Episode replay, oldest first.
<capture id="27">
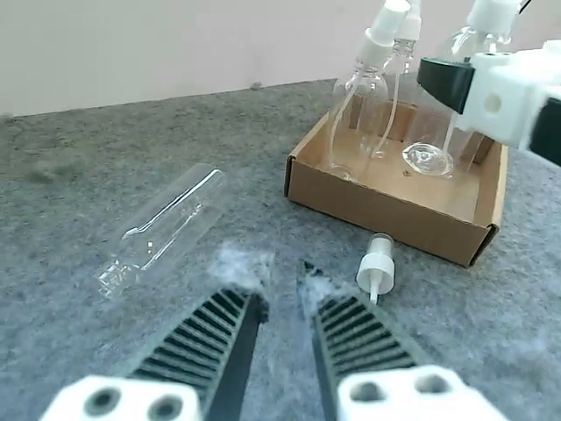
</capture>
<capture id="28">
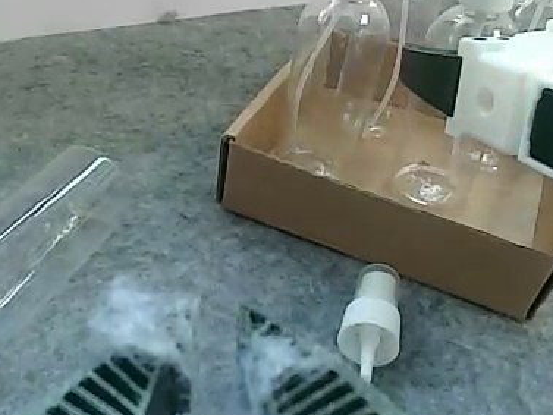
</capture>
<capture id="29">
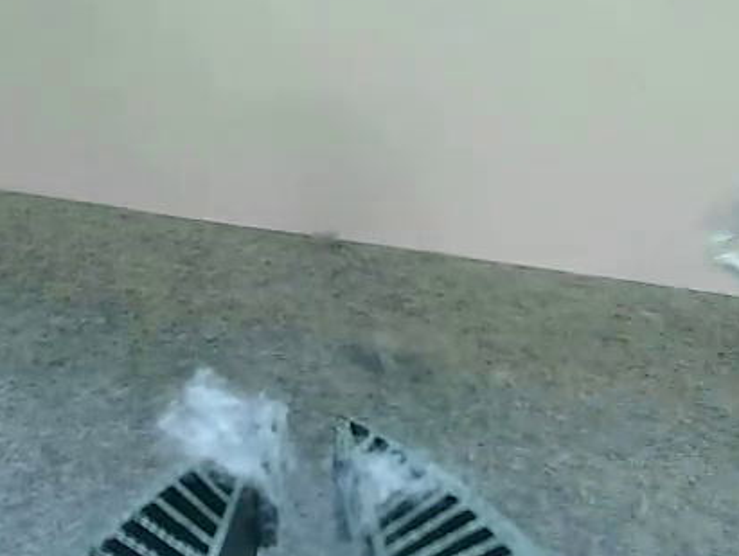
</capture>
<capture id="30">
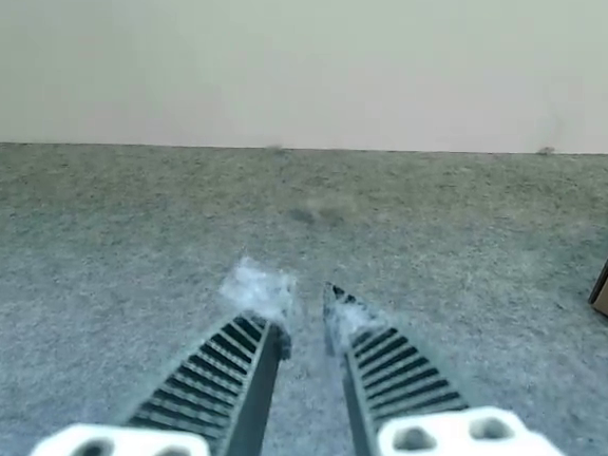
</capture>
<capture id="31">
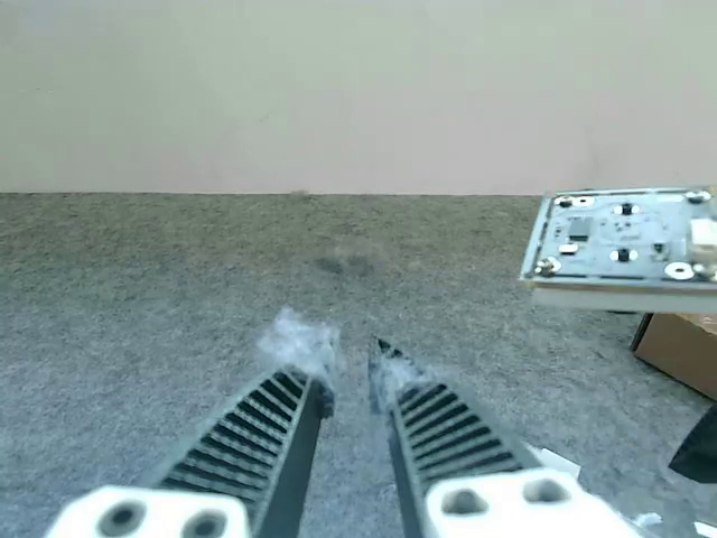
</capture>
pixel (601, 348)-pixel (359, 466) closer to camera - Pixel (359, 466)
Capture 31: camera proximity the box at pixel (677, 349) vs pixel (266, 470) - Pixel (266, 470)
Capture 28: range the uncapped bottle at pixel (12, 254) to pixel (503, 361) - 21.1 centimeters
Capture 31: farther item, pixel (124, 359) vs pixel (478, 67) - Pixel (478, 67)
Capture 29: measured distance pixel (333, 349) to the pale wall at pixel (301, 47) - 15.5 centimeters
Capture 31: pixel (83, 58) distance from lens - 38.3 centimeters
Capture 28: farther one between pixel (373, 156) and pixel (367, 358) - Pixel (373, 156)
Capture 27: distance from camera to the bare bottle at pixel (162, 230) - 28.9 centimeters
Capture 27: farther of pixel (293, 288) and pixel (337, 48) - Pixel (337, 48)
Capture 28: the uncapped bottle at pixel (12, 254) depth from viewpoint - 28.1 centimeters
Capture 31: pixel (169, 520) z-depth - 7.1 centimeters
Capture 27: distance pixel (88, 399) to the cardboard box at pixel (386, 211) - 24.4 centimeters
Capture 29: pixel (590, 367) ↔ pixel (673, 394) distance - 3.8 centimeters
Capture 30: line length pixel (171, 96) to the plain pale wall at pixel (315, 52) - 13.5 centimeters
